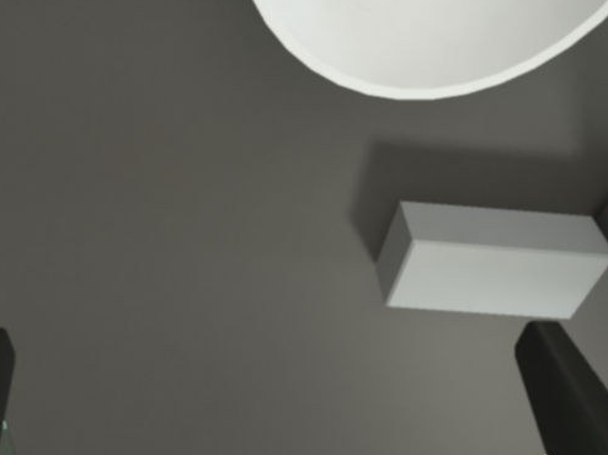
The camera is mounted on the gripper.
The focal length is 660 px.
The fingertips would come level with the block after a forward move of 8.5 cm.
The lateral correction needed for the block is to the right.
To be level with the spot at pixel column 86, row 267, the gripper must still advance 10.9 cm.
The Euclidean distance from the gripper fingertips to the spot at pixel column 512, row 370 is 24.1 cm.
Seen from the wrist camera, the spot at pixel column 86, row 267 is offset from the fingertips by 6.3 cm to the left.
